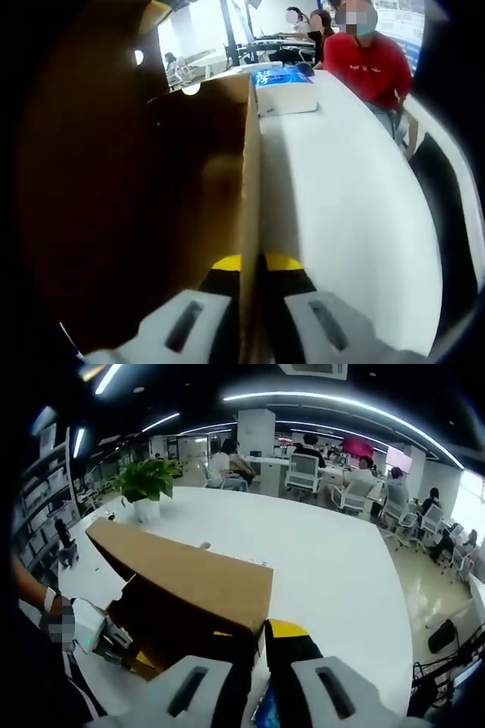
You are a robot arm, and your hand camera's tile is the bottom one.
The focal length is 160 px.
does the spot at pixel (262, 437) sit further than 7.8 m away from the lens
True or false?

false

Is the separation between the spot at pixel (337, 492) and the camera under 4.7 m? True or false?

true

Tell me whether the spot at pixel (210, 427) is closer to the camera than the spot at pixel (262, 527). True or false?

false

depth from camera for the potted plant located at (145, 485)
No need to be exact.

0.5 m or so.

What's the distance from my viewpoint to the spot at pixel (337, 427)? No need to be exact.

Roughly 3.0 m from the viewpoint.

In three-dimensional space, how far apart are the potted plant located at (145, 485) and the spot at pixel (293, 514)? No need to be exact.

About 0.7 m apart.

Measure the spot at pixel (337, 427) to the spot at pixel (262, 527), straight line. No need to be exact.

Approximately 4.7 m.

